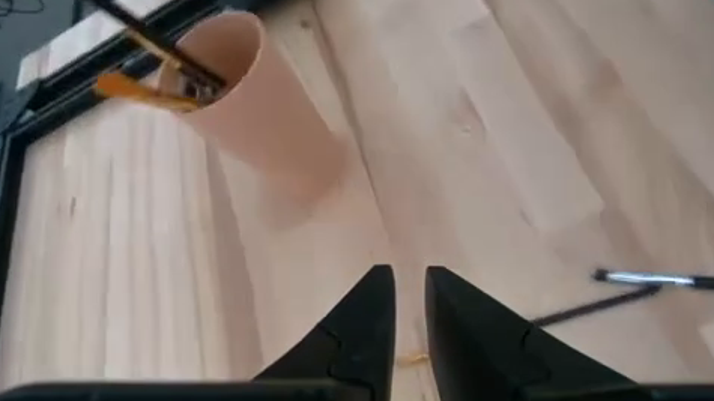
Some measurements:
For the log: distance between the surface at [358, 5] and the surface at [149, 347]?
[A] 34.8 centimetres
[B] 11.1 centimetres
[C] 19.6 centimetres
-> [A]
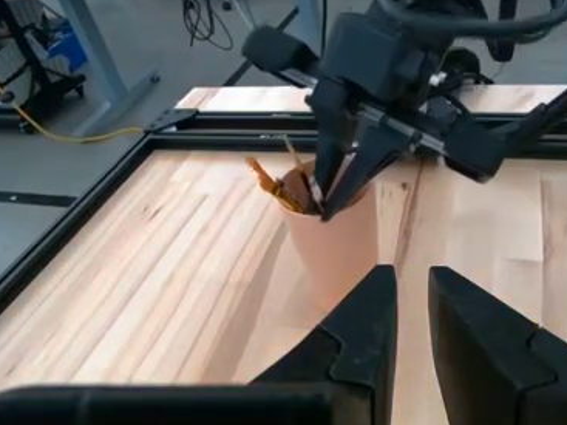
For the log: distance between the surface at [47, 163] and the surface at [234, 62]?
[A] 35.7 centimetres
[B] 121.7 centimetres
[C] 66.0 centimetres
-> [B]
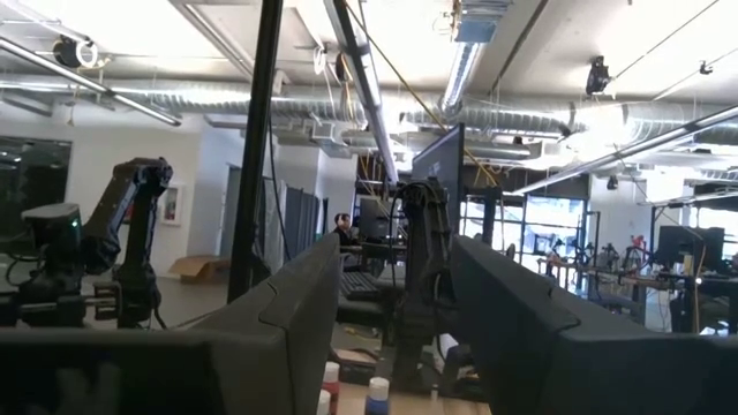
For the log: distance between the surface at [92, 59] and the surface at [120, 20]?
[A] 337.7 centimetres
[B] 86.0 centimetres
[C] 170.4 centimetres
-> [B]
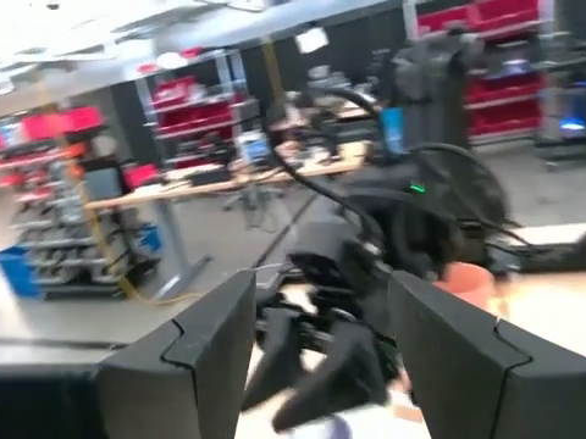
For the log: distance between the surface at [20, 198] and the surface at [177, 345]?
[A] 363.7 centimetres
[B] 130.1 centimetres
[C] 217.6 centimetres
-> [A]
